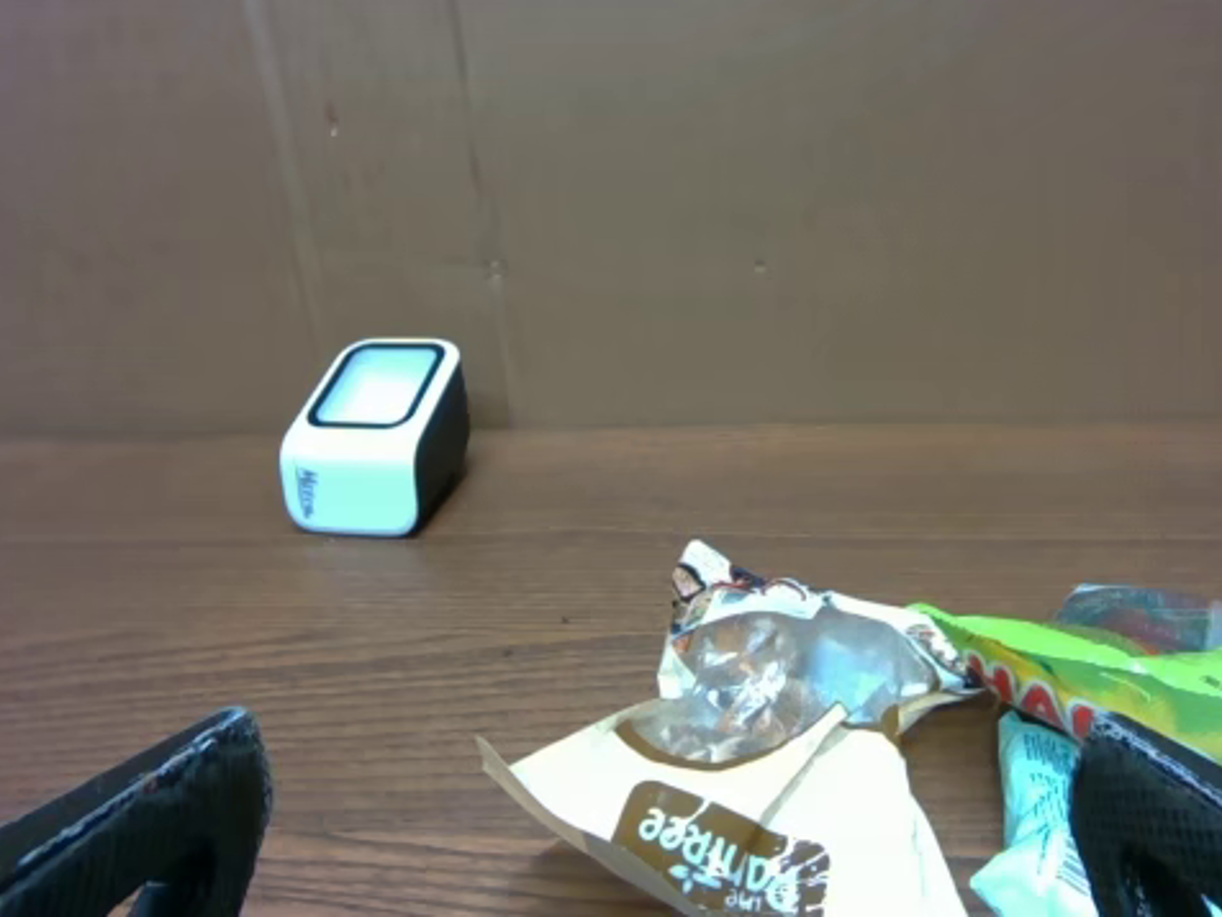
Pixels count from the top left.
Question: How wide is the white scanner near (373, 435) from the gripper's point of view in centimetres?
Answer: 11.5 cm

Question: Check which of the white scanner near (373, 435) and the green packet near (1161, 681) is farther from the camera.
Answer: the white scanner

